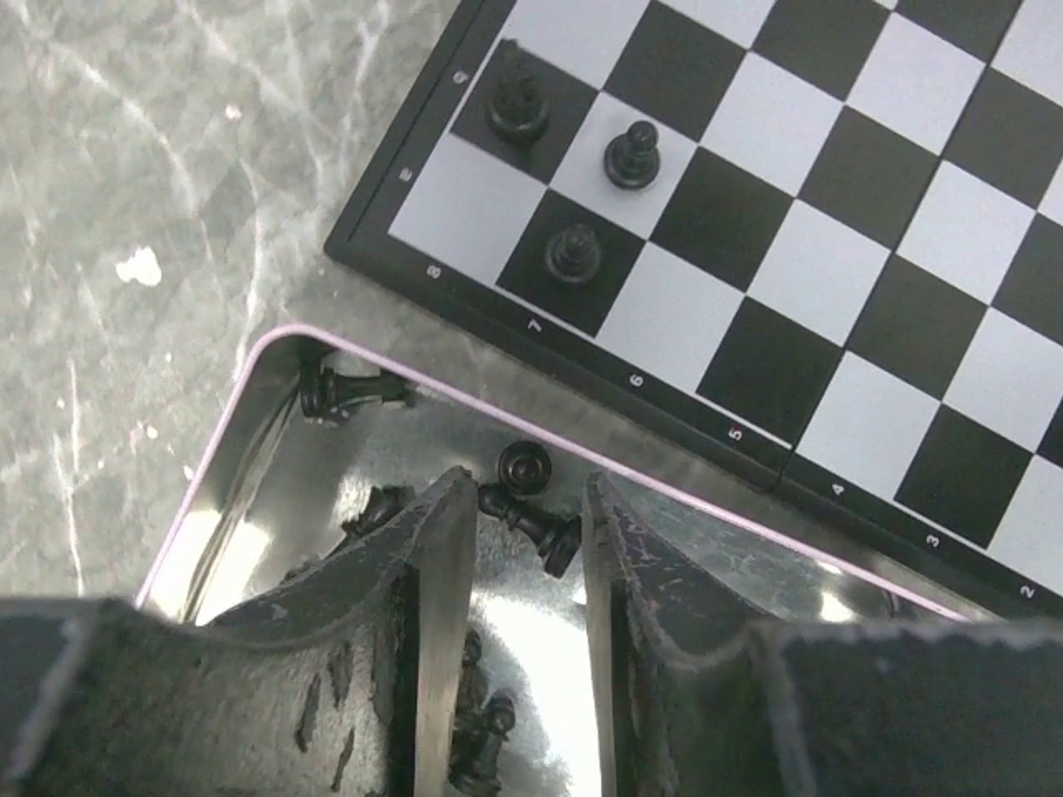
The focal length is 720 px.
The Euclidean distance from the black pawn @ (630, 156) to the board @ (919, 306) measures 0.094 metres.
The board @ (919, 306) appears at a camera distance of 0.205 metres.
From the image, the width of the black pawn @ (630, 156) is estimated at 0.015 metres.
